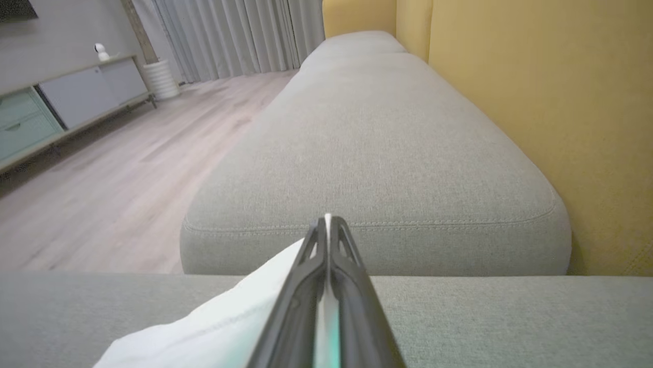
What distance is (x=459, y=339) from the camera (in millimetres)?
159

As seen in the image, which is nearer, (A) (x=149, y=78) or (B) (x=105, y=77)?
(B) (x=105, y=77)

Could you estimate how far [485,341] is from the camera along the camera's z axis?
0.155 metres

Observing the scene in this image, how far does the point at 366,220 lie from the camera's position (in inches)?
12.88

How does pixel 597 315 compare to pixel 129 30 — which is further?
pixel 129 30

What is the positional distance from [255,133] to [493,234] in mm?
479

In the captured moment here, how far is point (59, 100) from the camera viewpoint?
1.684 m

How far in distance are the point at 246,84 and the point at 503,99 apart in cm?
276.3

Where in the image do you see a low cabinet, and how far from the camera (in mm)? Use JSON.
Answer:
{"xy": [71, 96], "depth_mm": 1771}

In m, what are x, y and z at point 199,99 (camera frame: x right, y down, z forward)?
(-1.254, -0.831, 2.588)

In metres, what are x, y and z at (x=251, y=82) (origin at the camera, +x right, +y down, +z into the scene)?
(-0.830, -1.111, 2.906)

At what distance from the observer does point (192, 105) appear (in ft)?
7.934

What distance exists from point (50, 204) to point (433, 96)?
1756 mm

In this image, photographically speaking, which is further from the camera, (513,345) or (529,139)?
(529,139)

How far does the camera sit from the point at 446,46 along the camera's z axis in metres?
0.912

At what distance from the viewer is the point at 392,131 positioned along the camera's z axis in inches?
17.93

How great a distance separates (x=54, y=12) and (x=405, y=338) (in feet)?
10.546

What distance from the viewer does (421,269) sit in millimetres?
311
